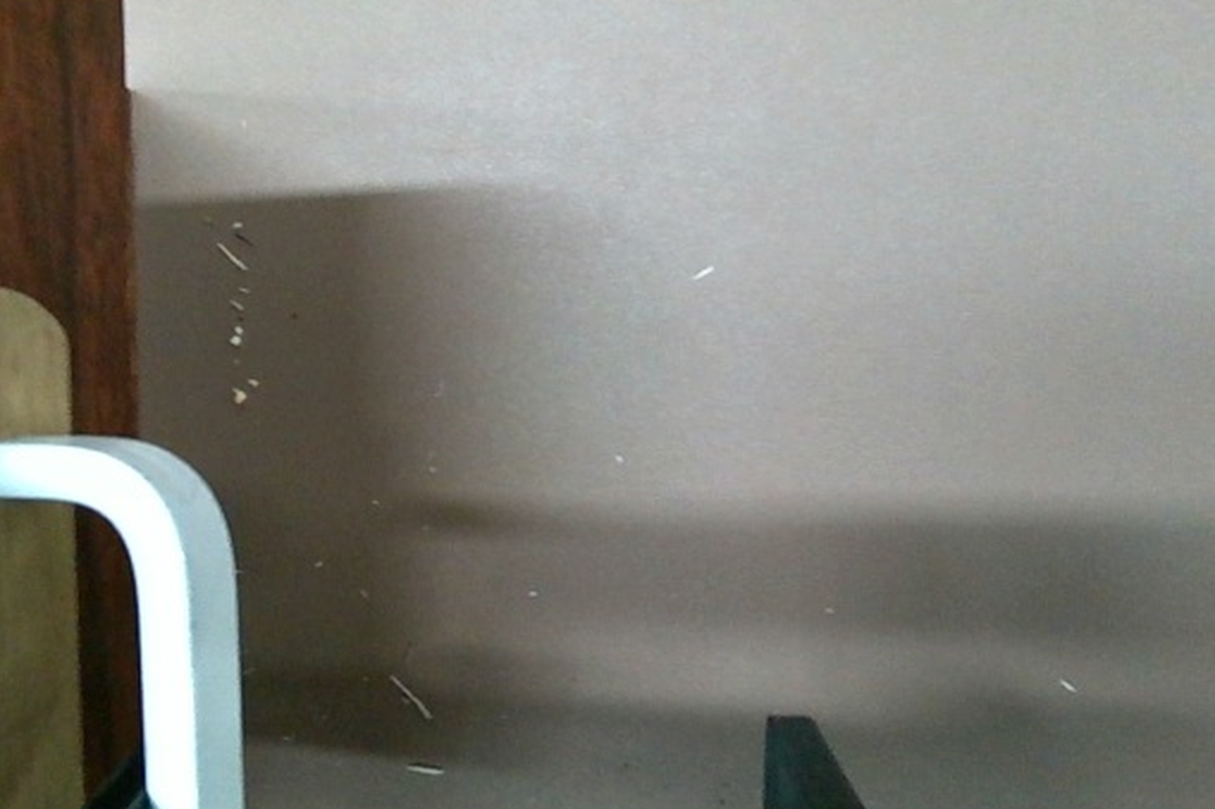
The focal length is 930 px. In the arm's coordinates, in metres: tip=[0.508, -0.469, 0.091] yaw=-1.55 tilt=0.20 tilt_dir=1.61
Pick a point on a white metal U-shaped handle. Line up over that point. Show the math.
White metal U-shaped handle: at (146, 490)
Spot straight below the gripper: (593, 580)
Error right in the picture ≈ -0.033 m
Error up in the picture ≈ 0.054 m
Picture right, in the arm's axes = (cos(yaw), sin(yaw)) = (cos(-1.55), sin(-1.55)) = (0.021, -1.000)
Picture up, in the arm's axes = (-sin(yaw), cos(yaw)) = (1.000, 0.021)
Move = error right × picture right + error up × picture up = -0.033 × (0.021, -1.000) + 0.054 × (1.000, 0.021) = (0.053, 0.034) m
New position = tip + move = (0.508, -0.469) + (0.053, 0.034) = (0.561, -0.435) m
Length of the move = √(0.053² + 0.034²) = 0.063 m
Lined up before moving (within 0.02 m)? 0.063 ≥ 0.02, so no
